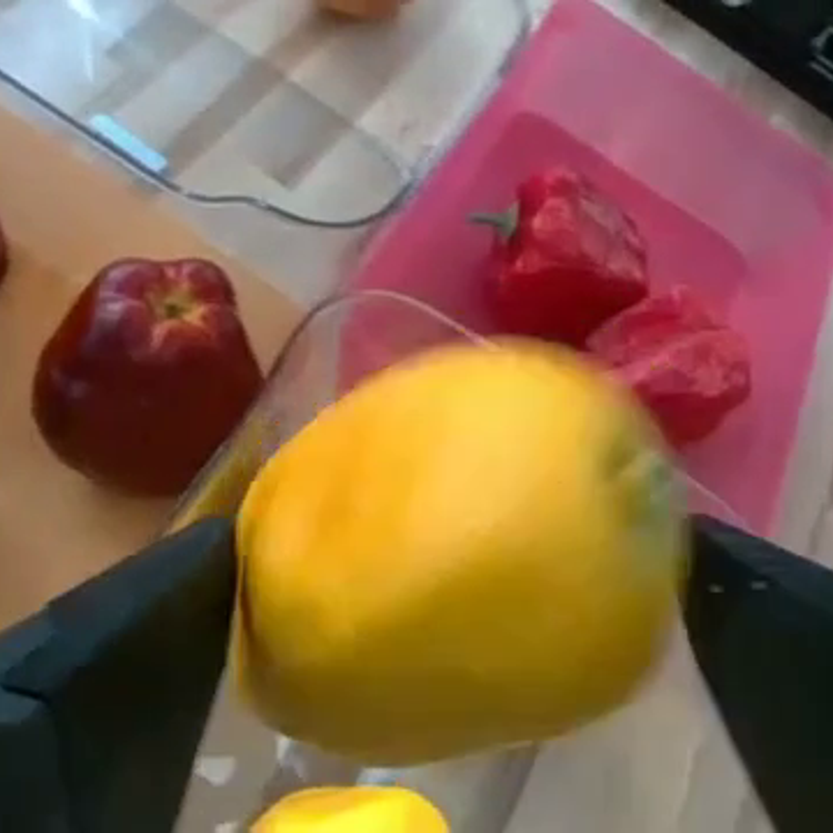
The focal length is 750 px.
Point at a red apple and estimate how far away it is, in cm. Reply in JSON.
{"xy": [142, 373], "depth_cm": 22.2}
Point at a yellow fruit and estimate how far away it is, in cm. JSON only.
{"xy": [450, 544], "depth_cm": 8.6}
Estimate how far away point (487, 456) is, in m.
0.090
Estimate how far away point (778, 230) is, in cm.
42.2
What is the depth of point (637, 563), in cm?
9.2
